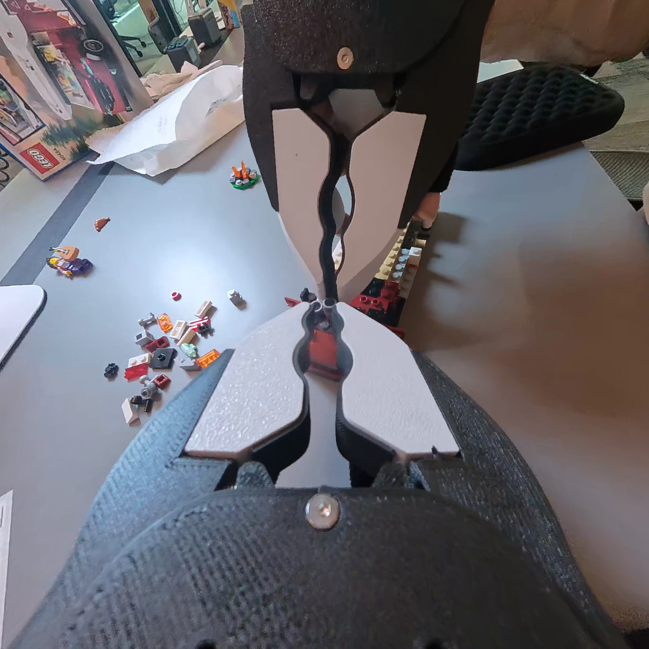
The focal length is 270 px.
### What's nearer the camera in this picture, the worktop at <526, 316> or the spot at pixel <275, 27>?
The spot at pixel <275, 27>

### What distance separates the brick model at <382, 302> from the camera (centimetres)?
Approx. 18.1 cm

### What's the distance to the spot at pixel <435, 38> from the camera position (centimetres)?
Approx. 8.7 cm

